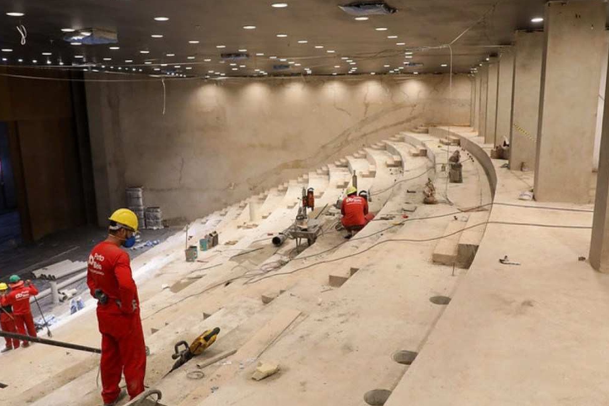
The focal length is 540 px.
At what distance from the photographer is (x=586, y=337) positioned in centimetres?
300

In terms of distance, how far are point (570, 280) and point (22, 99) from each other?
16579mm

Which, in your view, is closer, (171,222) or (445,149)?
(445,149)

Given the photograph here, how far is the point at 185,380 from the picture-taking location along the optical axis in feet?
13.2

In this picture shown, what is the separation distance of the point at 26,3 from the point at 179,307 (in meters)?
3.97

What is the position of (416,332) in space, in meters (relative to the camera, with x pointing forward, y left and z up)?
(3.90, -0.81, -0.94)

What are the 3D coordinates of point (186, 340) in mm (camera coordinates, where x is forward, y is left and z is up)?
(5158, 1147, -1333)

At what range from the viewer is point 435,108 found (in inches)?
747

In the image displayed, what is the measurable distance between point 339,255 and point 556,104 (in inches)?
127

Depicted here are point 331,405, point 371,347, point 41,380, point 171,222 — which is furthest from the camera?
point 171,222

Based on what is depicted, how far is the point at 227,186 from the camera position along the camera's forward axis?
2041 centimetres

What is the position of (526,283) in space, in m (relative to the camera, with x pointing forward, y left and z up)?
(3.84, -1.59, -0.58)

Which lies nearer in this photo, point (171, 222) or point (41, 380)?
point (41, 380)

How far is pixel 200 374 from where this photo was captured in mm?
4097

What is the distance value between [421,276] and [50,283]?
10.3m

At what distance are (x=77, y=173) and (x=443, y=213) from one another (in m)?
16.5

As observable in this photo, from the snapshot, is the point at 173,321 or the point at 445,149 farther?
the point at 445,149

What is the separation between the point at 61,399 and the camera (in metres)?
4.50

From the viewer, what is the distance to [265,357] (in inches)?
143

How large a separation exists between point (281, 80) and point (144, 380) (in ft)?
52.9

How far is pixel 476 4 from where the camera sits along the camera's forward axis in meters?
6.42

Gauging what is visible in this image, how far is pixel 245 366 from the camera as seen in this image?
377 centimetres

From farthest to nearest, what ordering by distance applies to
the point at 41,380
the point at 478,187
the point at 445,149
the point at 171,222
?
the point at 171,222 > the point at 445,149 > the point at 478,187 > the point at 41,380
